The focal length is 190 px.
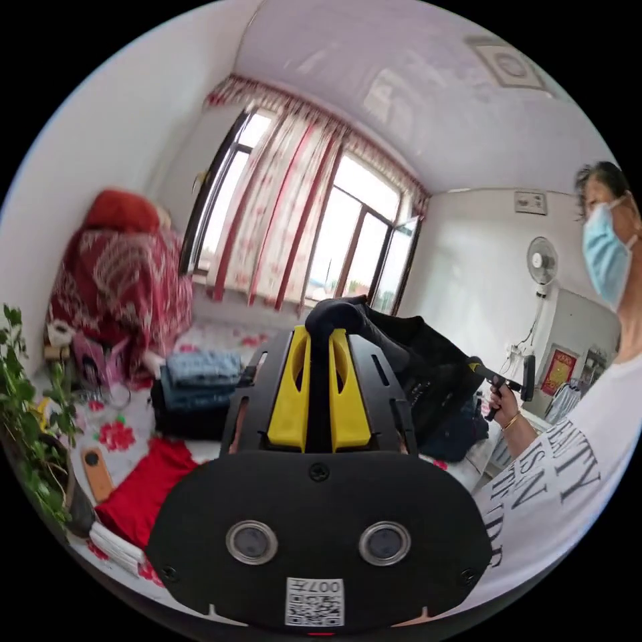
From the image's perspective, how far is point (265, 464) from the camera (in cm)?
4.6

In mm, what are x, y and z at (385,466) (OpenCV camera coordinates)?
(19, 43, 47)

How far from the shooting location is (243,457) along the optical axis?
4.7 cm

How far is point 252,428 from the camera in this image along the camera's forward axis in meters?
0.06

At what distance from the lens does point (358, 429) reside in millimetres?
64

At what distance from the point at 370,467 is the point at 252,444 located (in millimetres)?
41

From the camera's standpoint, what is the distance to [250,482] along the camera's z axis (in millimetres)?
41

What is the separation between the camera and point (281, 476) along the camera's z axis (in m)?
0.04

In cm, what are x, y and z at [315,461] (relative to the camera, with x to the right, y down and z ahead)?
(-0.3, 4.1, 4.9)

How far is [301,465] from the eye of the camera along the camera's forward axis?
0.155 ft

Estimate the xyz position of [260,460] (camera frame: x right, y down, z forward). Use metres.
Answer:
(-0.020, 0.041, 0.047)

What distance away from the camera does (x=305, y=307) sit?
7.079 feet

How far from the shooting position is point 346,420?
67mm
